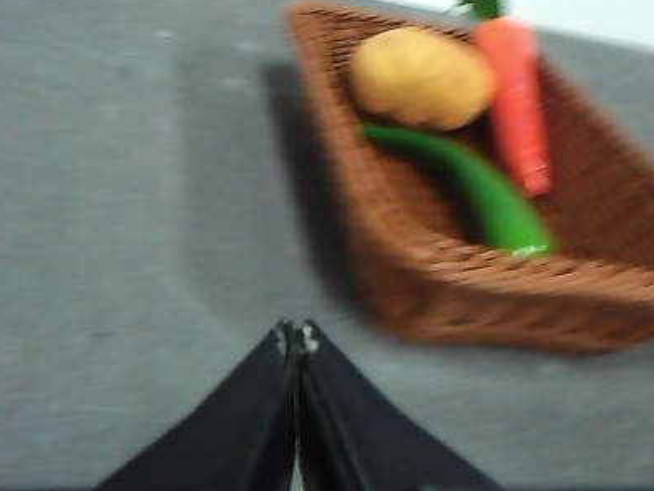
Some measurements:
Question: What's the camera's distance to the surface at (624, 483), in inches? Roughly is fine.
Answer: 12 inches

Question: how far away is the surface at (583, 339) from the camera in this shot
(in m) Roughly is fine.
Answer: 0.36 meters

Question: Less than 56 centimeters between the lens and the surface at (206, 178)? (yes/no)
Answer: yes

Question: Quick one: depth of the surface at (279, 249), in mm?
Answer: 371 millimeters

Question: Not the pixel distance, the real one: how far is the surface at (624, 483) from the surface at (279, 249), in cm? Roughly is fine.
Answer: 18 centimeters

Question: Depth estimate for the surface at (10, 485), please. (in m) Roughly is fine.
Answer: 0.24 meters

